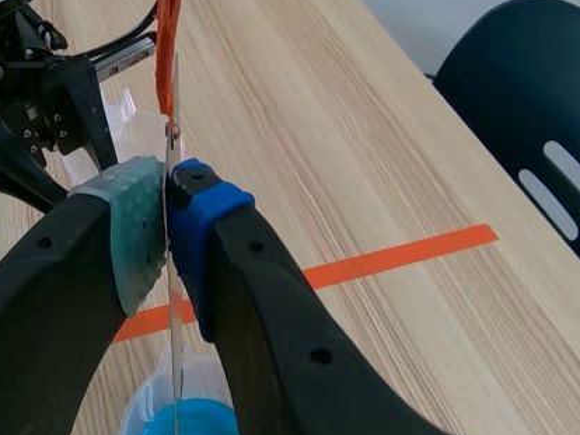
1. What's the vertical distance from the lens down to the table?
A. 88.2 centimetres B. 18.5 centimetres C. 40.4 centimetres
C
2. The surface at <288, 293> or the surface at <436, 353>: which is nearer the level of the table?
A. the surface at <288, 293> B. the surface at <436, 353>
B
